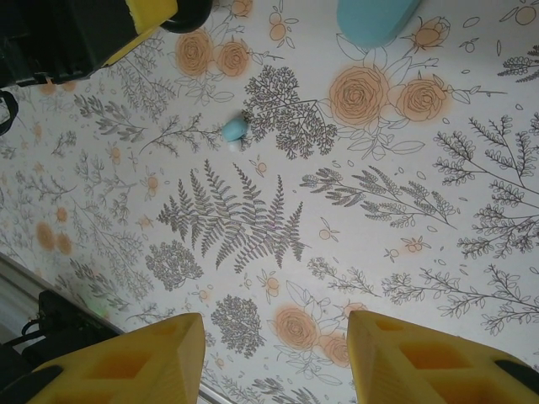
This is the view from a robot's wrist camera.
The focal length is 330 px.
Query: lateral offset of the teal case at (375, 17) from the gripper fingers, in centimetres?
Result: Right 6 centimeters.
Query: How far away does the teal case at (375, 17) sit from the point where this was shot, in centimetres?
Result: 19 centimeters.
Query: End effector frame, image vertical: up or down toward the teal case at (375, 17)?
Result: Up.
